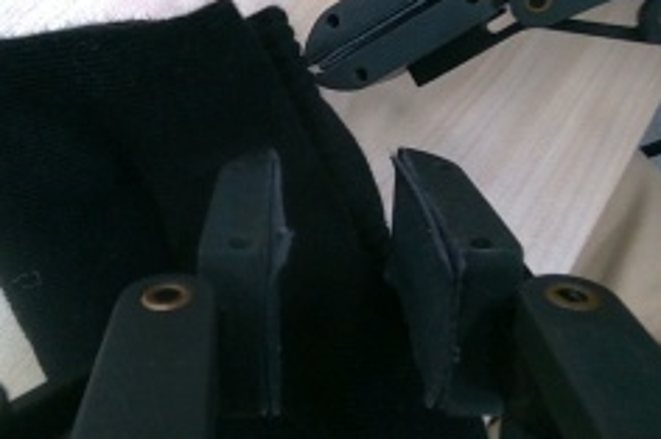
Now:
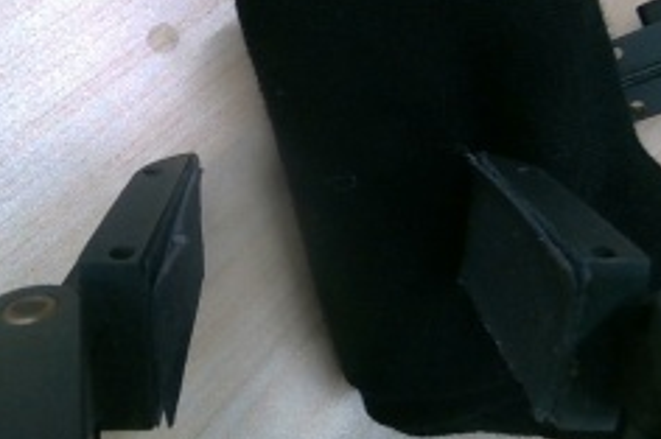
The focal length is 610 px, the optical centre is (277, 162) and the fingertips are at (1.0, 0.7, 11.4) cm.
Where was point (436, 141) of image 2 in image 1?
[116, 221]
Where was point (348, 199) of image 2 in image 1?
[40, 296]
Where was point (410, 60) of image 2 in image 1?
[63, 153]
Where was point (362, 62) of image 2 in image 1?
[19, 161]
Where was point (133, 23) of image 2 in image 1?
out of view
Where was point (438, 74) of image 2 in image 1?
[98, 161]
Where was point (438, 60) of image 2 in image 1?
[91, 149]
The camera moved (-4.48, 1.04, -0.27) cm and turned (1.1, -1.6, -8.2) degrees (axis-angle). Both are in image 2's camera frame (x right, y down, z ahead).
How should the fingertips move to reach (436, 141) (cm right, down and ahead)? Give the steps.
Same point in image 1: (116, 221)
Lens distortion: small
With the camera's turn undone = (116, 221) rotated by (-1.1, 1.6, 8.2) degrees = (126, 210)
Disparity in x = 126 - 436 = -310 px
Pixels from centre = 126 - 277 = -151 px
Depth = (focal length * move right - pixels from centre * move ahead) / disparity = (610 * (-4.48) - (-151) * (-0.27)) / (-310) = (-2732.8 - 40.77) / (-310) = -2773.57 / (-310) = 8.9 cm
Right of the camera = (x - centre x) * depth / focal length = (436 - 277) * 8.9 / 610 = 2.3 cm
Down from the camera = (y - centre y) * depth / focal length = (141 - 162) * 8.9 / 610 = -0.3 cm
From the fingertips = (right, down, depth) - fingertips = (2.3, -0.3, 8.9) - (1.0, 0.7, 11.4) = (1.3, -1.0, -2.5) cm
Between the fingers? maybe
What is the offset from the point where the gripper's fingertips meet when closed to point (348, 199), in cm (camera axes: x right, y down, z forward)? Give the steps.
Same point in image 1: (40, 296)
Lens distortion: small
With the camera's turn undone = (40, 296) rotated by (-1.1, 1.6, 8.2) degrees = (41, 273)
Disparity in x = 41 - 348 = -307 px
Pixels from centre = 41 - 277 = -236 px
Depth = (focal length * move right - pixels from centre * move ahead) / disparity = (610 * (-4.48) - (-236) * (-0.27)) / (-307) = (-2732.8 - 63.72) / (-307) = -2796.52 / (-307) = 9.1 cm
Right of the camera = (x - centre x) * depth / focal length = (348 - 277) * 9.1 / 610 = 1.1 cm
Down from the camera = (y - centre y) * depth / focal length = (199 - 162) * 9.1 / 610 = 0.6 cm
From the fingertips = (right, down, depth) - fingertips = (1.1, 0.6, 9.1) - (1.0, 0.7, 11.4) = (0.1, -0.1, -2.3) cm
Between the fingers? yes
